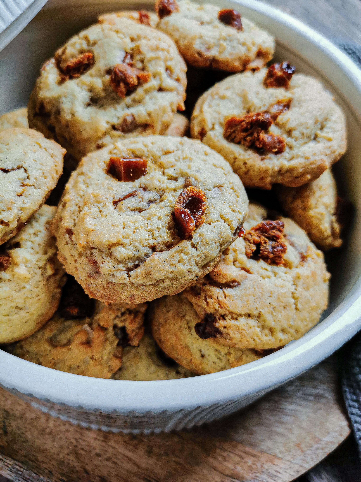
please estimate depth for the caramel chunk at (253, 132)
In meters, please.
roughly 0.211 meters

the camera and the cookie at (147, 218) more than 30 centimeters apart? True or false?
false

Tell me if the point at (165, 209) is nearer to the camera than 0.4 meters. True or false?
true

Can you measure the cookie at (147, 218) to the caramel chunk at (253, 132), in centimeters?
roughly 5.8 centimeters

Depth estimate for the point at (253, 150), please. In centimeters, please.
roughly 21.1 centimeters

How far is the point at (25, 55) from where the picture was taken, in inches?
roughly 9.9 inches

